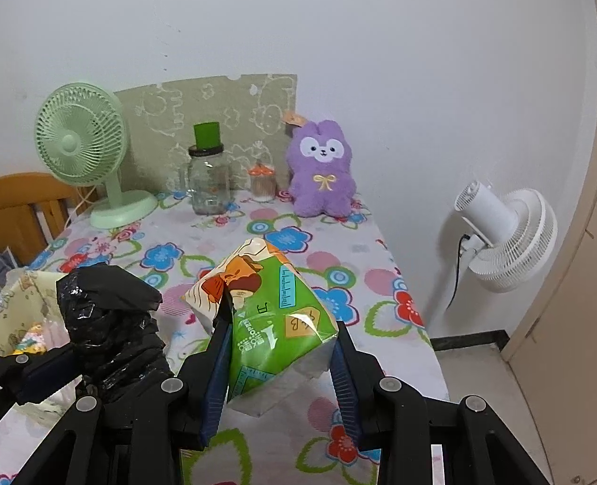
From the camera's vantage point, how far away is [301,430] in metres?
0.230

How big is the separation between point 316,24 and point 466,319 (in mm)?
1167

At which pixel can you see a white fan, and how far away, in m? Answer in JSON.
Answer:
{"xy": [505, 240], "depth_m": 0.576}

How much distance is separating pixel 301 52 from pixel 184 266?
51.2 cm

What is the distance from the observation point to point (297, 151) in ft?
1.933

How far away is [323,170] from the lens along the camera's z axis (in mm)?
569

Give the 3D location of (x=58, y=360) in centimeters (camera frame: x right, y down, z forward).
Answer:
(-10.7, 5.2, 9.0)

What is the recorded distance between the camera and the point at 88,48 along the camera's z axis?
46.6cm

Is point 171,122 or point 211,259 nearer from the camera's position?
point 211,259

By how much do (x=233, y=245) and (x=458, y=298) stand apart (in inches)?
35.37

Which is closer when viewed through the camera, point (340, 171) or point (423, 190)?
point (340, 171)

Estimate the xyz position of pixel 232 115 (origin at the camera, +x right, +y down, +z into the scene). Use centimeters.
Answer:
(-14.9, -29.6, 61.9)

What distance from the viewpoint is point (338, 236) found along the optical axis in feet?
1.741

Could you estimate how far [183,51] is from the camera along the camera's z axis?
522mm

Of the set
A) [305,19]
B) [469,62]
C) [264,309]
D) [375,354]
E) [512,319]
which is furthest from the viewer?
[512,319]

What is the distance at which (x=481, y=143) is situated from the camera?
66.0cm

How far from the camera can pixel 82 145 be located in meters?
0.399

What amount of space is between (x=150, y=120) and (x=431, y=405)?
2.462ft
